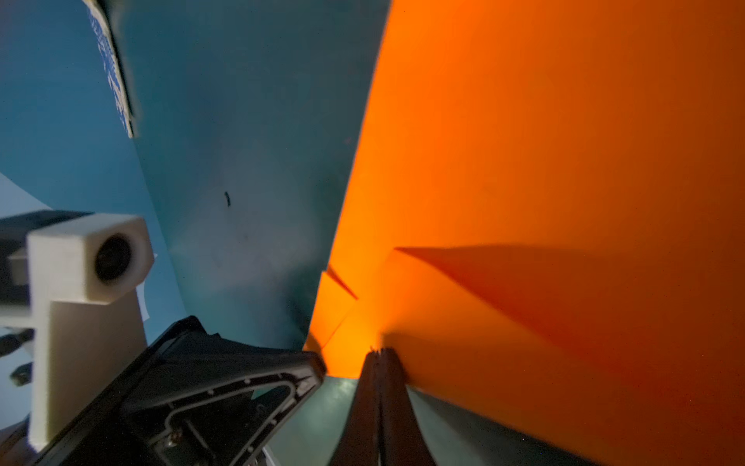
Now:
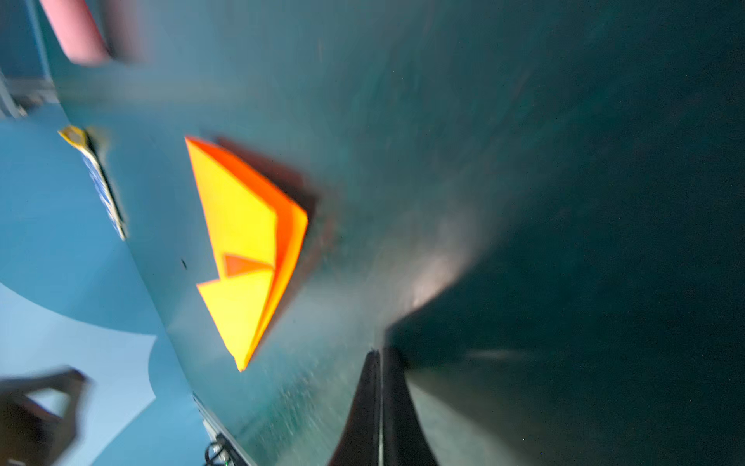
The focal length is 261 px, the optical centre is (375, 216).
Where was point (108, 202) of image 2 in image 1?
[118, 86]
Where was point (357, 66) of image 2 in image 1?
out of view
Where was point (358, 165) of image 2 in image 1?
out of view
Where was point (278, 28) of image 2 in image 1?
out of view
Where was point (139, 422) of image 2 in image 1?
hidden
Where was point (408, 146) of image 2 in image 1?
out of view
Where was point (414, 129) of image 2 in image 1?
out of view
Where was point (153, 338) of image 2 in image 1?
hidden
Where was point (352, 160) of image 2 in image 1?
out of view
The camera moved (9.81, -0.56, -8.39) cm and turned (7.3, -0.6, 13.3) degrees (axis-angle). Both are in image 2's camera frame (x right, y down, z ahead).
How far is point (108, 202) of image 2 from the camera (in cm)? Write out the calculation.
Match in image 1: (118, 86)
Lens distortion: small, but non-square pixels can throw off triangulation
Depth by eye ≈ 49.2 cm
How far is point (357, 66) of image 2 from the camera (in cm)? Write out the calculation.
Match in image 1: out of view, so can't triangulate
Depth by eye ≈ 6.5 cm
